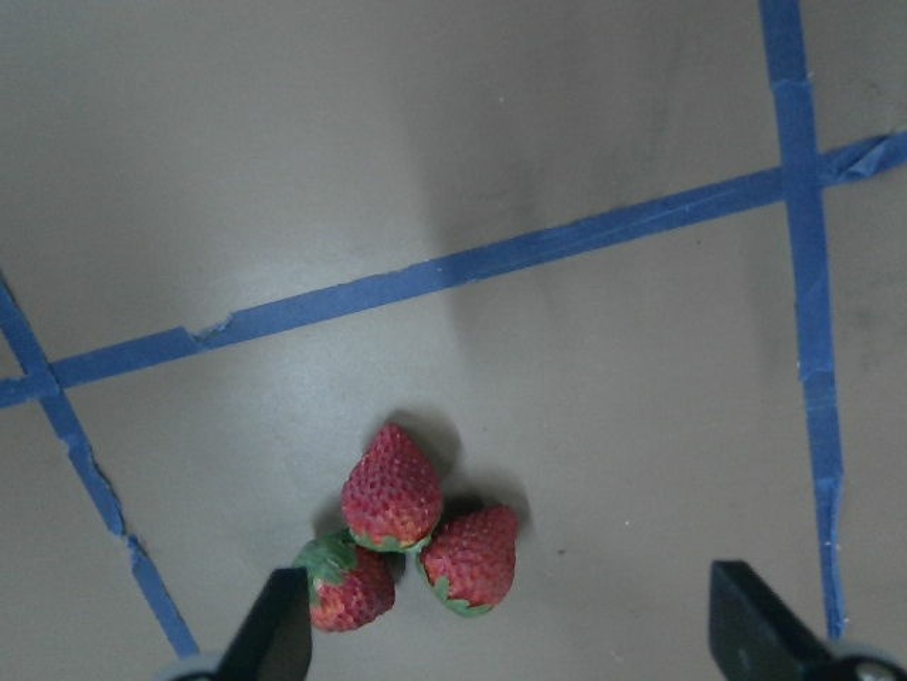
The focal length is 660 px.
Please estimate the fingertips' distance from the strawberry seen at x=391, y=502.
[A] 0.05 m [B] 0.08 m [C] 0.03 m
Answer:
A
